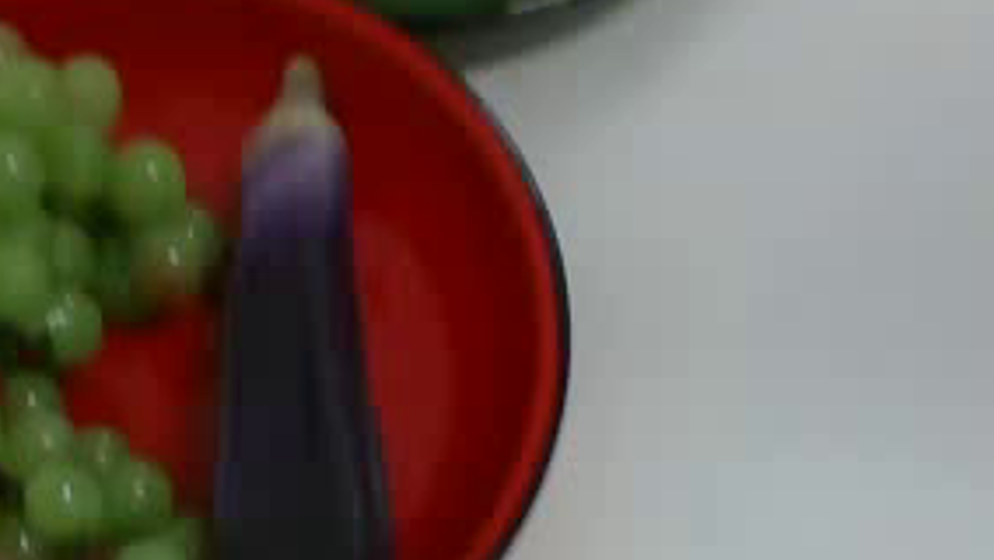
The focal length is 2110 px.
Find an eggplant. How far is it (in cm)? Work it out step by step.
Position in the image: (302, 509)
Edges: (223, 392), (370, 382)
Apparent size = sqrt((370 - 223)**2 + (392 - 382)**2) = 147 px
Real size ~ 3.6 cm
Depth = focal length * real size / apparent size = 2110 * 3.6 / 147 = 51.7 cm
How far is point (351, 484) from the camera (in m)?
0.49
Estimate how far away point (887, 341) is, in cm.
57.4
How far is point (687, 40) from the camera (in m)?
0.62
